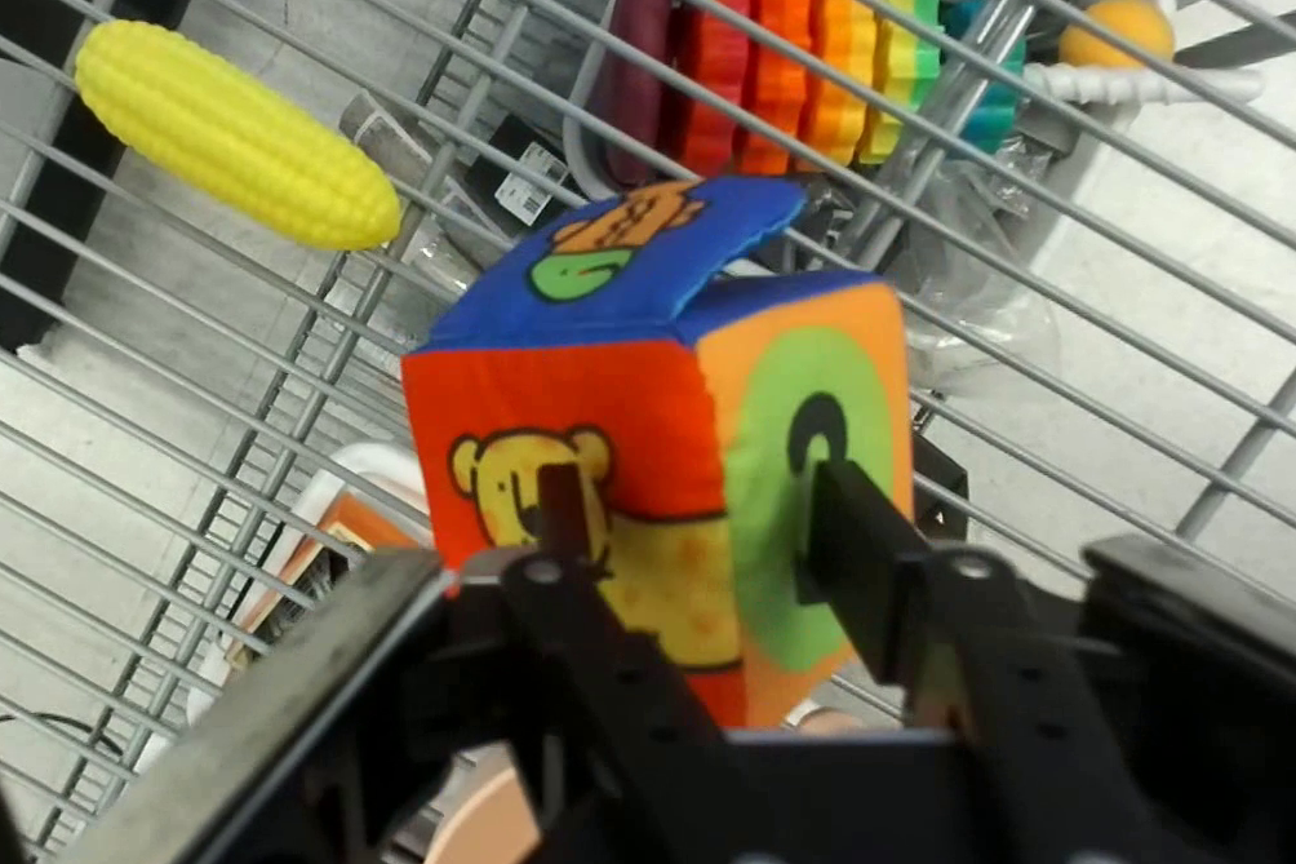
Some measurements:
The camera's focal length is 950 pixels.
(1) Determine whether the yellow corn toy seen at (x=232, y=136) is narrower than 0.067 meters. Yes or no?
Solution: yes
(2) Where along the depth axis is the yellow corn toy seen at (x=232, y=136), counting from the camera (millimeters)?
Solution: 235
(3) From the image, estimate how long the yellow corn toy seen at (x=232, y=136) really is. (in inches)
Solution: 3.5
